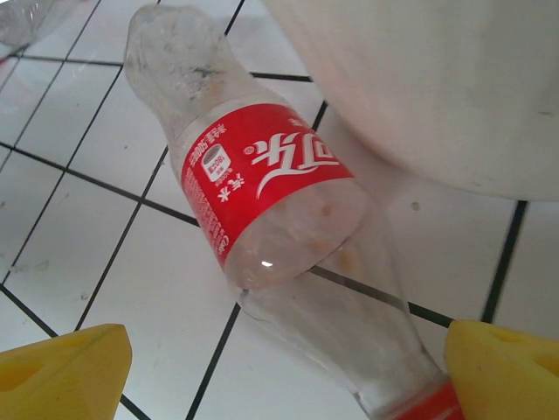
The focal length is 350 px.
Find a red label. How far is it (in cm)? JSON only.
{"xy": [258, 153], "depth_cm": 11.6}
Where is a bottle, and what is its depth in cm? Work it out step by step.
Pixel: (298, 235)
Edges: (216, 255), (359, 184)
Span in the image = sqrt((359 - 216)**2 + (255 - 184)**2) = 160 px
Physical span ~ 5.5 cm
Distance from the camera = focal length * physical span / span in the image = 350 * 5.5 / 160 = 12.0 cm
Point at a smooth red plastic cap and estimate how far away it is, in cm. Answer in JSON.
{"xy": [441, 406], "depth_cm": 8.7}
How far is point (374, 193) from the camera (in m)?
0.16
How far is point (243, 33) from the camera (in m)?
0.24
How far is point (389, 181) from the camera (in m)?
0.16
